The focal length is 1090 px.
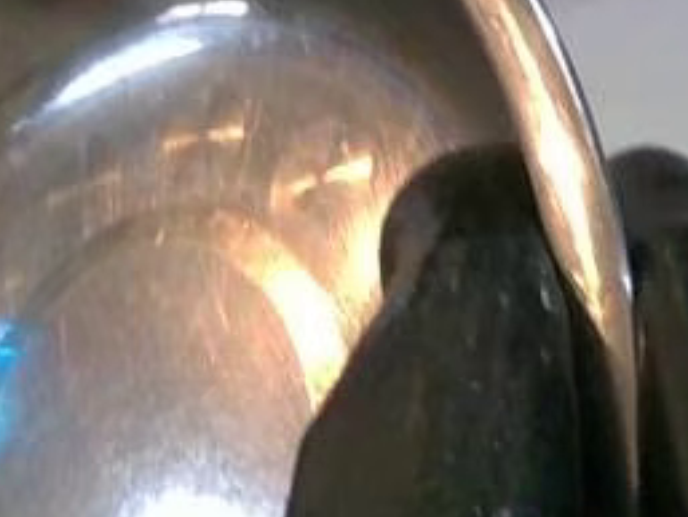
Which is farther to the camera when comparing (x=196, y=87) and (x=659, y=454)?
(x=196, y=87)

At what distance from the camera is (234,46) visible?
0.488ft

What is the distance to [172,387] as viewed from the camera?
0.14 meters

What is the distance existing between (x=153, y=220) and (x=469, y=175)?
0.270 feet

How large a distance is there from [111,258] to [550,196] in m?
0.10

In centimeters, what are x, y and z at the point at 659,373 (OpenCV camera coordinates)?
(1.9, 0.7, 6.5)

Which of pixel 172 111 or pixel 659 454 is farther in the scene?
pixel 172 111

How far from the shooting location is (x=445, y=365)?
0.213 feet

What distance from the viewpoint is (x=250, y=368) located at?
13.7cm

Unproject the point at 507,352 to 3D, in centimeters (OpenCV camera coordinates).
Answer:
(1.0, 0.5, 6.5)

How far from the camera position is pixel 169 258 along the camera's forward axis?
0.496ft

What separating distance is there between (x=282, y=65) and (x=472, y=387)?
0.287ft

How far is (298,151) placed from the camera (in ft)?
0.46

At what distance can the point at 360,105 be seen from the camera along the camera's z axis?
133 millimetres

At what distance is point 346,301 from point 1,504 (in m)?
0.07

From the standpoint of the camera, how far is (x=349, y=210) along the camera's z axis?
13.2cm

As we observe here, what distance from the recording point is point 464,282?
0.231 feet

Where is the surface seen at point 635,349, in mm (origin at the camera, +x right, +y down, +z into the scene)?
(19, 6, 70)

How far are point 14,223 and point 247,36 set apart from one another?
0.05 meters

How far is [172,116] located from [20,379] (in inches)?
1.76
